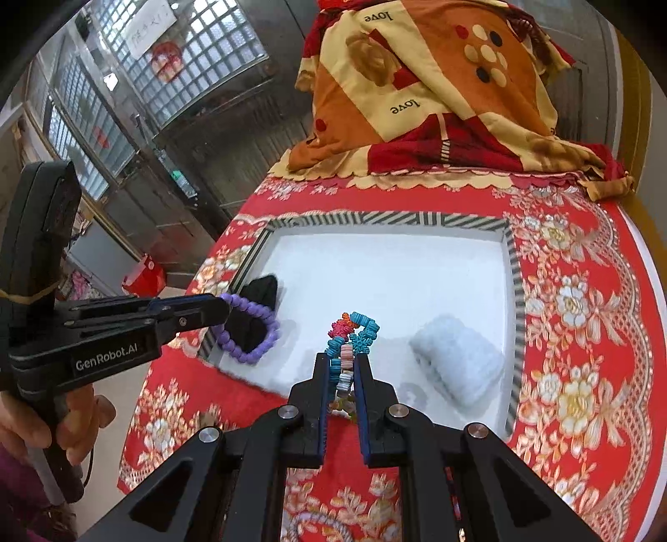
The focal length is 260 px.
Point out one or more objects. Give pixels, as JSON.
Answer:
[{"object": "purple round-bead bracelet", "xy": [249, 333]}]

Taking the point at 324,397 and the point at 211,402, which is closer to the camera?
the point at 324,397

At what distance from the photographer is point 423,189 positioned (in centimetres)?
35.7

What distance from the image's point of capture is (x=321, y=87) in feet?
1.34

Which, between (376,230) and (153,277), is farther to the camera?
(153,277)

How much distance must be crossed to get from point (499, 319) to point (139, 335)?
279 mm

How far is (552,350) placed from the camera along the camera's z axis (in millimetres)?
179

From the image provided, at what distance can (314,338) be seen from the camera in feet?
0.90

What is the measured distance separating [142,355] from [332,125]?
52.1cm

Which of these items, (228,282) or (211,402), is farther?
(228,282)

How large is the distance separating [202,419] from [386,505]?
0.23 metres

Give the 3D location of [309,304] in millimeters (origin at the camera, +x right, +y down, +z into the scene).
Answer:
(-31, 11, 302)

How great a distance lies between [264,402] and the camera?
0.25 meters

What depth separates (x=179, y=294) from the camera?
6.272ft

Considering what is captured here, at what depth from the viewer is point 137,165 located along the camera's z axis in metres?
0.82

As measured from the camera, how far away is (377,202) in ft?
1.22

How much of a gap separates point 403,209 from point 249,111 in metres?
0.68

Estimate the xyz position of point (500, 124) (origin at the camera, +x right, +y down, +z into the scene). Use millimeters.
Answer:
(276, -288, 292)
